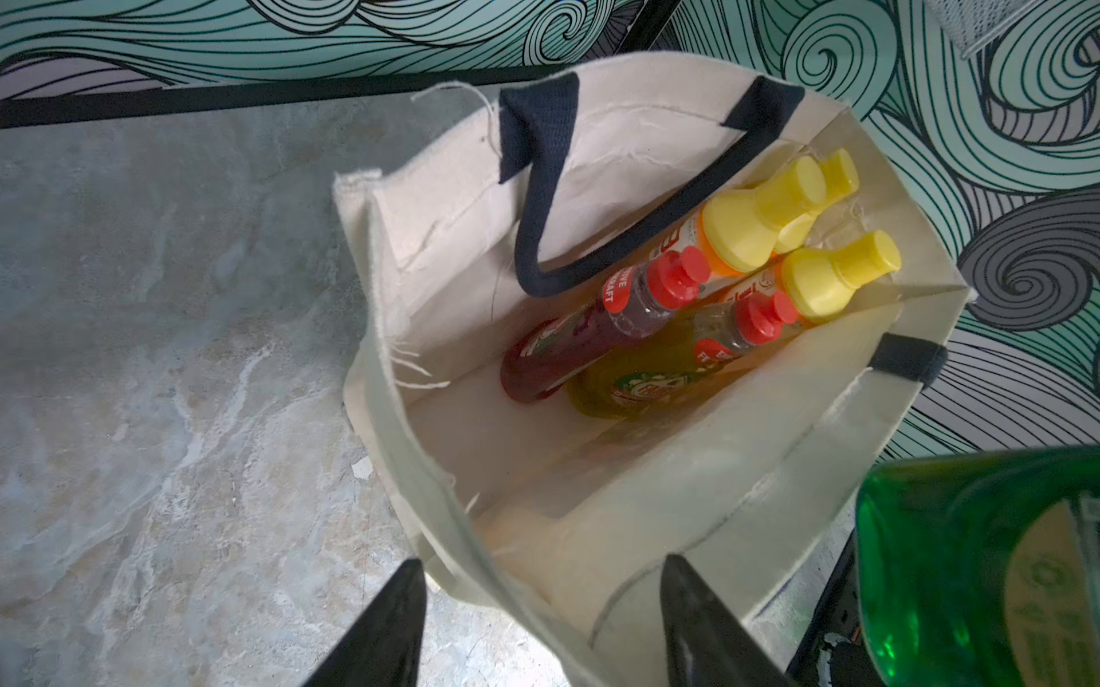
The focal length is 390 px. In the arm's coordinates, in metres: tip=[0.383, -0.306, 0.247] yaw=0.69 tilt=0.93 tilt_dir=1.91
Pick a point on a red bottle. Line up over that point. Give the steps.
Red bottle: pixel (655, 287)
Where the gripper would land: (414, 533)
Gap right in the picture ~ 0.096 m
Gap up in the picture ~ 0.126 m
Picture right, in the arm's axes = (cos(yaw), sin(yaw)) = (cos(0.69), sin(0.69)) = (0.771, 0.637)
Picture up, in the arm's axes = (-sin(yaw), cos(yaw)) = (-0.637, 0.771)
Move = gap right * picture right + gap up * picture up = 0.096 * (0.771, 0.637) + 0.126 * (-0.637, 0.771) = (-0.006, 0.158) m
Goal = tip + move = (0.383, -0.306) + (-0.006, 0.158) = (0.377, -0.148) m
Distance to move = sqrt((-0.006)**2 + 0.158**2) = 0.158 m
Lined up to begin with (within 0.02 m)? 0.158 >= 0.02, so no
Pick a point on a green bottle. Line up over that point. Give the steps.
Green bottle: pixel (975, 530)
Where the gripper would land: (414, 533)
Gap right in the picture ~ 0.141 m
Gap up in the picture ~ 0.006 m
Picture right, in the arm's axes = (cos(yaw), sin(yaw)) = (cos(0.69), sin(0.69)) = (0.771, 0.637)
Picture up, in the arm's axes = (-sin(yaw), cos(yaw)) = (-0.637, 0.771)
Move = gap right * picture right + gap up * picture up = 0.141 * (0.771, 0.637) + 0.006 * (-0.637, 0.771) = (0.105, 0.094) m
Goal = tip + move = (0.383, -0.306) + (0.105, 0.094) = (0.488, -0.212) m
Distance to move = sqrt(0.105**2 + 0.094**2) = 0.141 m
Lined up to begin with (within 0.02 m)? 0.141 >= 0.02, so no
